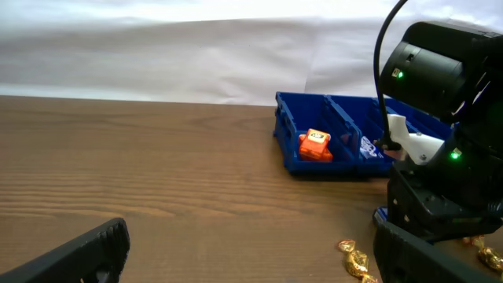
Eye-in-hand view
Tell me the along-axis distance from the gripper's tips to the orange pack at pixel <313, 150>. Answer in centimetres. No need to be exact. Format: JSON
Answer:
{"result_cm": 28}
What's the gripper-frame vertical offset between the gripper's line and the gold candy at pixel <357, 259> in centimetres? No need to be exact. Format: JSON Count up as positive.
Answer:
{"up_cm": -16}
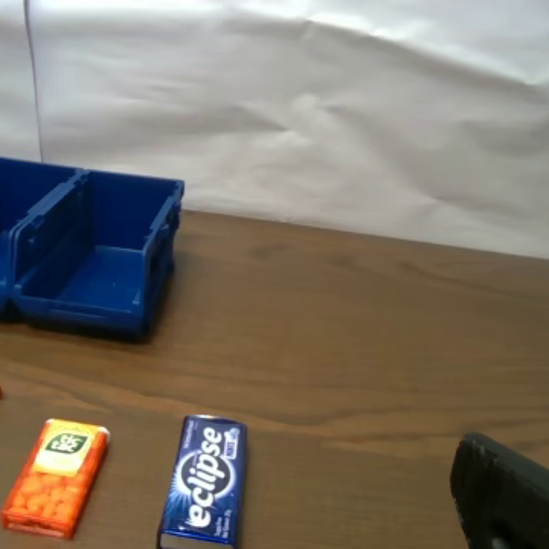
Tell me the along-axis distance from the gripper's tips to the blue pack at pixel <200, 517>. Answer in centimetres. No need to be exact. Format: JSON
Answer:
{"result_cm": 8}
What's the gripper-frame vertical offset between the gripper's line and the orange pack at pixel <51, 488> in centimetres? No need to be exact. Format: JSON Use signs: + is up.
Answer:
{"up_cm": -15}
